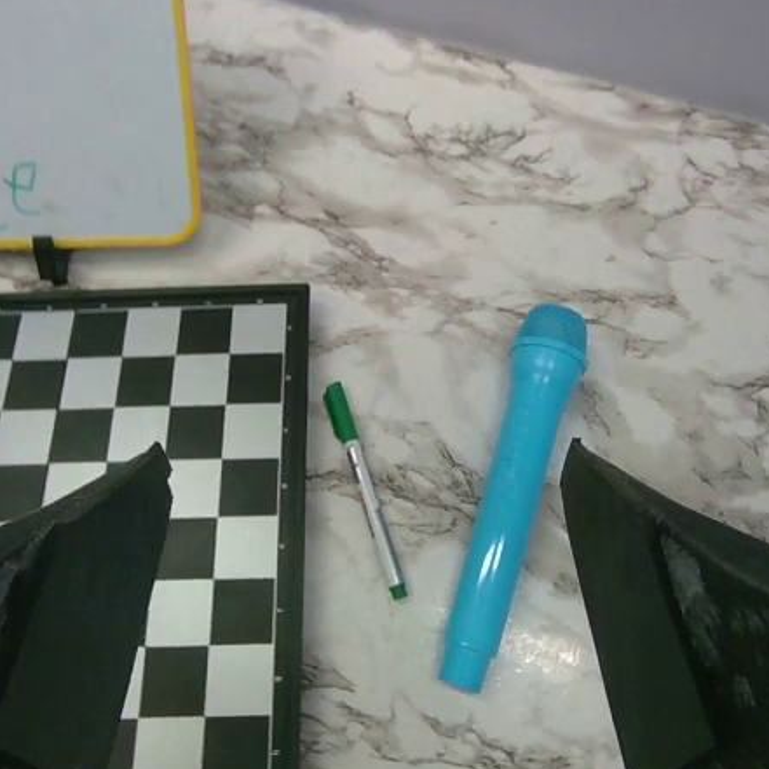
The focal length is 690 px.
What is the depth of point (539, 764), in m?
0.368
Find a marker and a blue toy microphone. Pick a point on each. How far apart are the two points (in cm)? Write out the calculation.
Marker: pixel (337, 403), depth ~ 44.3 cm
Blue toy microphone: pixel (550, 346), depth ~ 41.7 cm
Difference in the image plane ~ 13.6 cm
Depth difference = 44.3 - 41.7 = 2.6 cm
Distance = sqrt(difference in the image plane**2 + depth difference**2) = sqrt(13.6**2 + 2.6**2) = 13.8 cm
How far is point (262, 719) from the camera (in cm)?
36.0
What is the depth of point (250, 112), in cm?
55.7
